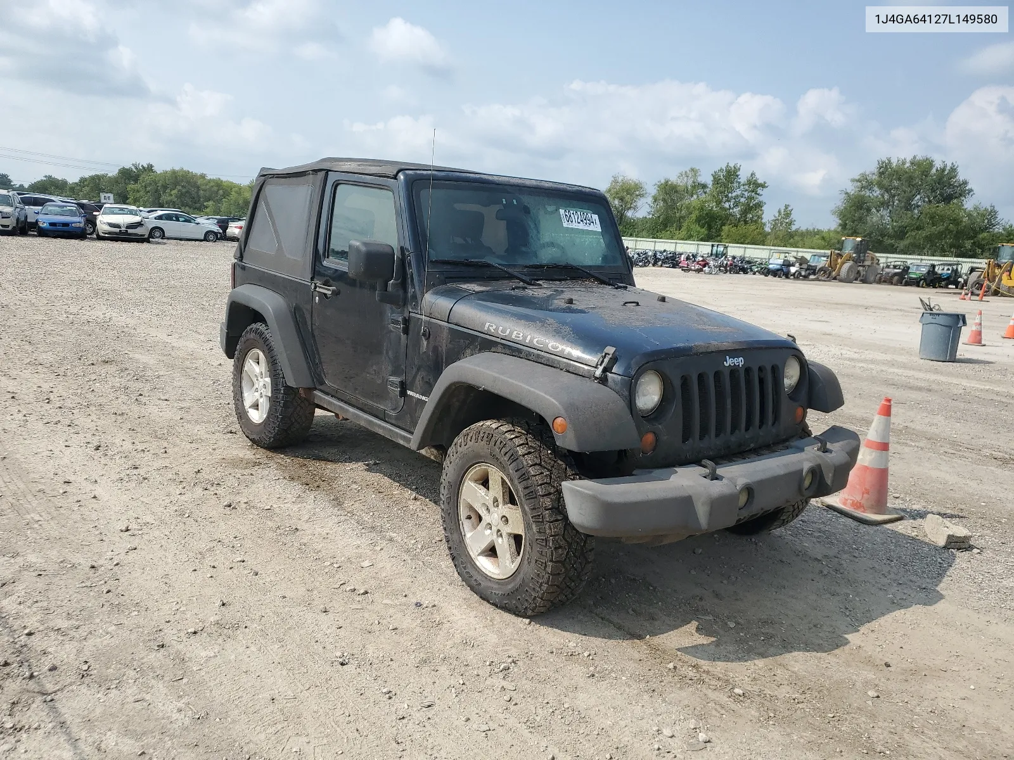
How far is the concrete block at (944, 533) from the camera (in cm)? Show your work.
Opposite edges: (923, 523), (970, 545)
Physical span ≈ 32.0 cm
Span in pixels = √((970 − 923)² + (545 − 523)²) = 52 px
Focal length ≈ 800 px
Depth = focal length × physical span / span in pixels = 800 × 32.0 / 52 = 492.3 cm
